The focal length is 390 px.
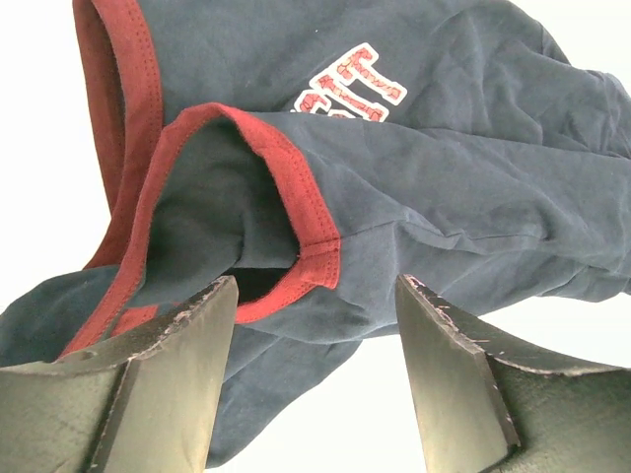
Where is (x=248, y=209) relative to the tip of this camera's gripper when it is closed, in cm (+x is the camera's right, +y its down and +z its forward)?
(-3.2, -2.9, 3.8)

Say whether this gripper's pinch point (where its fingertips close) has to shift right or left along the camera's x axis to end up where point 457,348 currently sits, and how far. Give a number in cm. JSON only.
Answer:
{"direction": "right", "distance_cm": 3.3}

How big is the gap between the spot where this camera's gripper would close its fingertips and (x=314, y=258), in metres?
0.022

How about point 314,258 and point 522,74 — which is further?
point 522,74

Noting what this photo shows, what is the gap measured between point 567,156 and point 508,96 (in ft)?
0.226

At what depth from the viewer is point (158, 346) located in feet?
0.265

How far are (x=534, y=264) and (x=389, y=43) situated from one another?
0.191 meters

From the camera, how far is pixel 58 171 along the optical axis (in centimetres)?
18.6

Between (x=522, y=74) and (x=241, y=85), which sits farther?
(x=522, y=74)

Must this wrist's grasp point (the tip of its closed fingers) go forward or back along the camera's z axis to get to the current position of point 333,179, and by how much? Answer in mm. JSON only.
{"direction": "forward", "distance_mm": 28}

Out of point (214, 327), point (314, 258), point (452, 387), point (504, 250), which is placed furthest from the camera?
point (504, 250)

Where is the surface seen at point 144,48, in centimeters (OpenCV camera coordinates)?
(-7.8, -8.2, 17.1)

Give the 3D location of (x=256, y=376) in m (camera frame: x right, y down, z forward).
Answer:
(-0.036, 0.085, 0.221)

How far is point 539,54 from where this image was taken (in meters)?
0.288

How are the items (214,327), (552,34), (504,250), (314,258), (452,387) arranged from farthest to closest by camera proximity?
(552,34) > (504,250) > (314,258) > (214,327) > (452,387)

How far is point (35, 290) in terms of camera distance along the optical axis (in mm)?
165

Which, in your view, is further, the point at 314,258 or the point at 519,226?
the point at 519,226

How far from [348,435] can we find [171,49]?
0.259m

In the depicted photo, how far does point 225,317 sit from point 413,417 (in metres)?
0.217

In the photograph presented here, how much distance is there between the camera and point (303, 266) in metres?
0.173

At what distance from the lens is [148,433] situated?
7.4 centimetres

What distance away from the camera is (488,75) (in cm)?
27.2

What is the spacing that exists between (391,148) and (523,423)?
7.10 inches

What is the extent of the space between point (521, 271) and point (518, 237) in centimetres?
4.3

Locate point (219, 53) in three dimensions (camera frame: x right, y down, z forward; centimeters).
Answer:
(-5.0, -9.0, 19.2)

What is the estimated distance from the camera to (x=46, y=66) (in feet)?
0.593

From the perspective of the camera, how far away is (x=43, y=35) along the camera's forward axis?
0.589 ft
